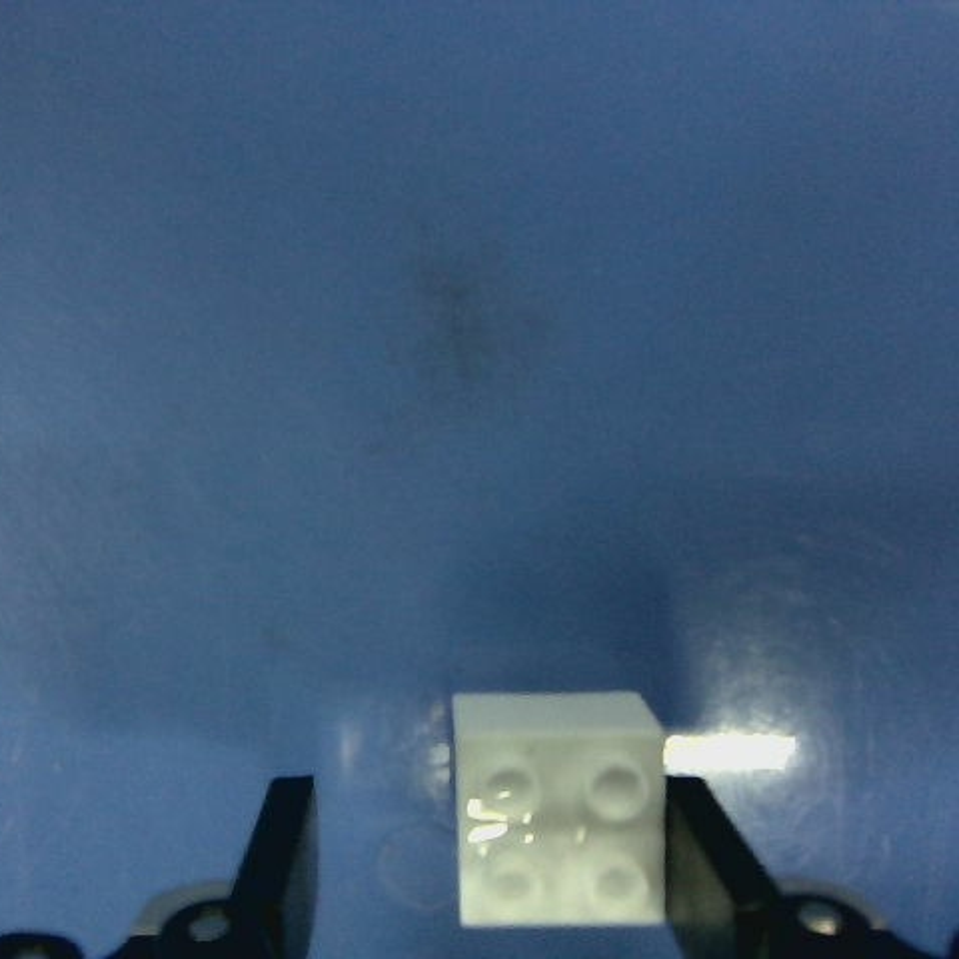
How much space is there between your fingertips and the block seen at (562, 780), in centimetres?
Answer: ~1.9 centimetres
